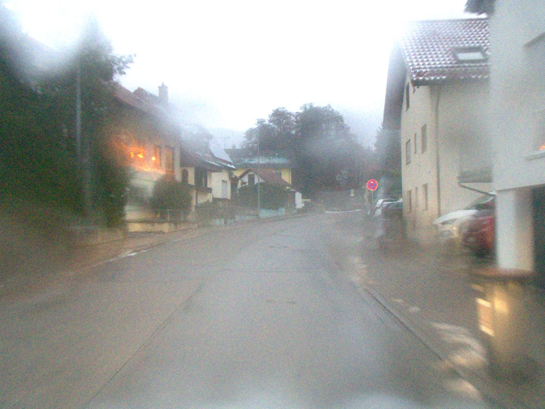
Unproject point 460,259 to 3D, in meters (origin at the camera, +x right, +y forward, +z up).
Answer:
(4.83, 15.26, -1.35)

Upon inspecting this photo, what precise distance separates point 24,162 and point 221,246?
7318 millimetres

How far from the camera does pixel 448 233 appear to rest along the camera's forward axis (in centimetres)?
1905

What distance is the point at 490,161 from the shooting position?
15000mm

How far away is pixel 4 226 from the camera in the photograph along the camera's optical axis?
18782 millimetres

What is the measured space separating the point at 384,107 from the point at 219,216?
13.5 meters

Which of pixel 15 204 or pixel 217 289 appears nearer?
pixel 217 289

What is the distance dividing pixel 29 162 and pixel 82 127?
118 inches

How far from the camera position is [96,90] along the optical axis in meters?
20.9

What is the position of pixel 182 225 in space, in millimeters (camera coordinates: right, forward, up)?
(-4921, 32292, -1092)

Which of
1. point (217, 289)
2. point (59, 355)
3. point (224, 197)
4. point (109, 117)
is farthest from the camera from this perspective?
point (224, 197)

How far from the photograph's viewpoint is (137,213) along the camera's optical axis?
32.9m

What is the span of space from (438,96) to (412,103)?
5099 millimetres

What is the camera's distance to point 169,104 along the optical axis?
1738 inches

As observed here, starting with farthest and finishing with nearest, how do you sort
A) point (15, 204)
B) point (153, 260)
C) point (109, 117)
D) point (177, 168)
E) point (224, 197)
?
point (224, 197)
point (177, 168)
point (109, 117)
point (15, 204)
point (153, 260)

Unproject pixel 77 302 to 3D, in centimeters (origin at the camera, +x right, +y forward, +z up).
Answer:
(-311, 937, -149)

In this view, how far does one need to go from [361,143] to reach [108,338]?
28368mm

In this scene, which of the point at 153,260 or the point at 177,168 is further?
the point at 177,168

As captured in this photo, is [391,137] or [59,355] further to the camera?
[391,137]

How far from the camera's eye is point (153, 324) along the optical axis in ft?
25.9

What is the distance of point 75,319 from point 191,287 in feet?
11.5

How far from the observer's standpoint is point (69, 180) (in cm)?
2019

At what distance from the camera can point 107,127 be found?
22434 millimetres
